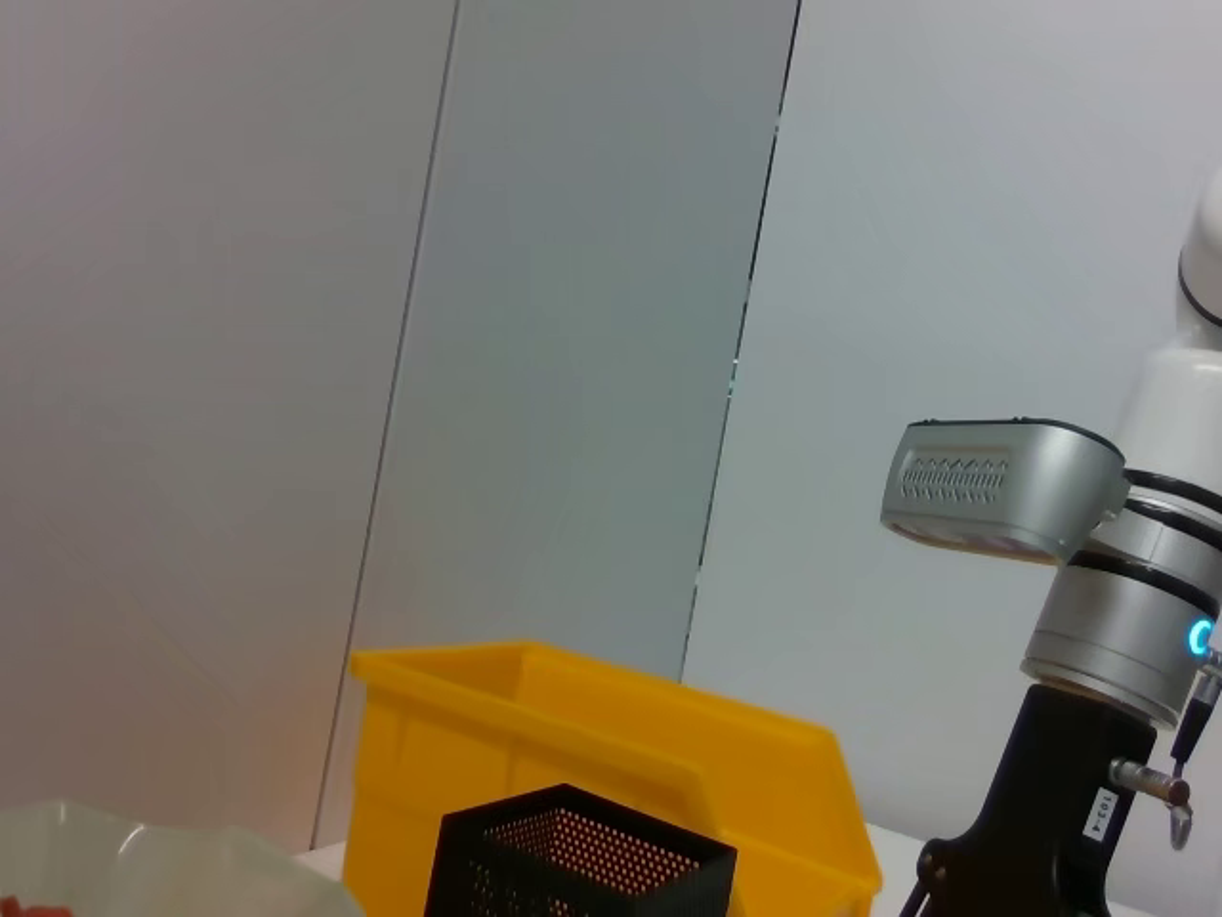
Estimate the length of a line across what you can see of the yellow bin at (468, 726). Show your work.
True span ≈ 22.7 cm
Edges: (356, 780), (848, 780)
Apparent span = 848 − 356 = 492 px
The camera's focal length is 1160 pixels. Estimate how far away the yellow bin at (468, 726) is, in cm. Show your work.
Distance from the camera = focal length × true span ÷ apparent span = 1160 × 22.7 ÷ 492 = 53.5 cm
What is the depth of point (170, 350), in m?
0.49
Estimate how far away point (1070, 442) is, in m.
0.41
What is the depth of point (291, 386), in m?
0.55
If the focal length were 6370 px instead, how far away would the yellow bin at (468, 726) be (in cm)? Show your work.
Distance from the camera = focal length × true span ÷ apparent span = 6370 × 22.7 ÷ 492 = 293.9 cm
